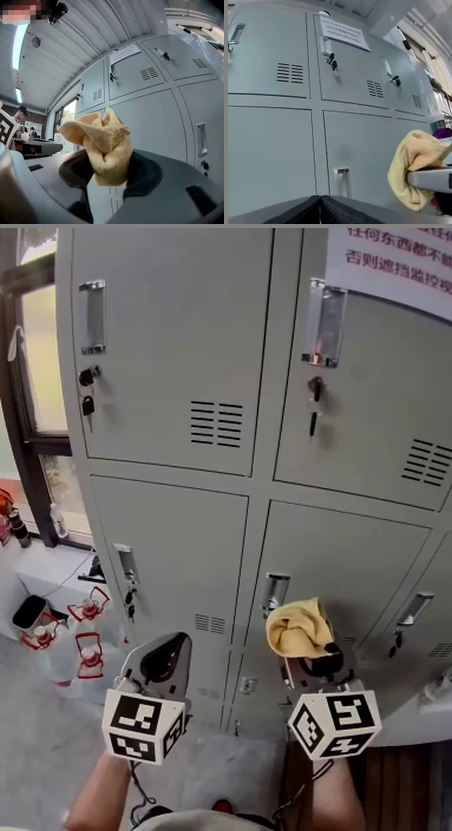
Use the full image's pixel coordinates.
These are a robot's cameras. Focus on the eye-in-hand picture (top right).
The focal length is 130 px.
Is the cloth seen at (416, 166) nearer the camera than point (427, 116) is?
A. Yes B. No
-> A.
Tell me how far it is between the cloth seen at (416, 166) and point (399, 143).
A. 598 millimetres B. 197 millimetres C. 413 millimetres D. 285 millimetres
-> D.
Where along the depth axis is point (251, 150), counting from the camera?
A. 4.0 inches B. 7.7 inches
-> B.
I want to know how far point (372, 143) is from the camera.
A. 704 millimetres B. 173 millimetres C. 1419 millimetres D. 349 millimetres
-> D.
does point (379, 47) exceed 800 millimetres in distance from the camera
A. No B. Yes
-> A.
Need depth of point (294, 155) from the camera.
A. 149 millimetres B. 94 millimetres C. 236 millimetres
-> C.
